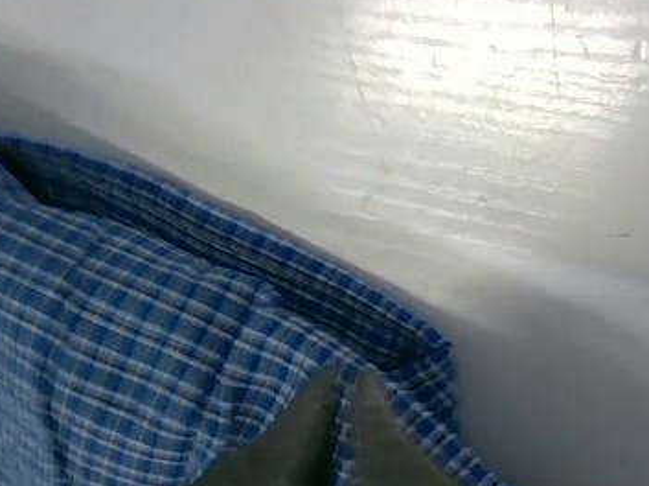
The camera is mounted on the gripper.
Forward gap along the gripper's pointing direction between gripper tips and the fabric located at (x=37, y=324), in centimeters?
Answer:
3.9
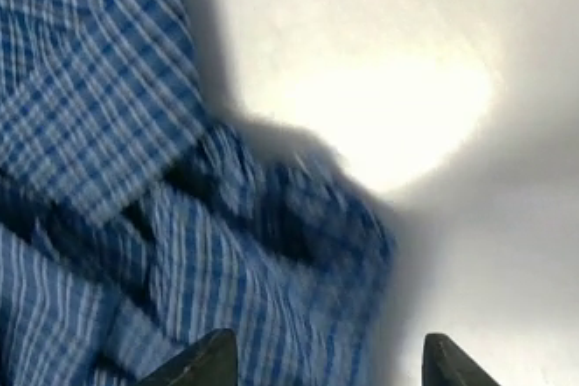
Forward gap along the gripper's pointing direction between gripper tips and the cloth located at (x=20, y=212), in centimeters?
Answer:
6.6
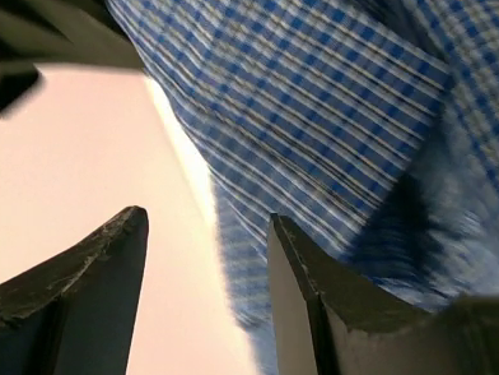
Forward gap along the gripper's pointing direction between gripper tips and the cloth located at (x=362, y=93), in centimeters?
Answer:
3.3
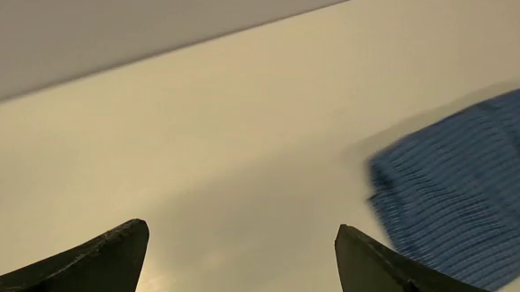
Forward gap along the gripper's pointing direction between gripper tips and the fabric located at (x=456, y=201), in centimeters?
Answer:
17.9
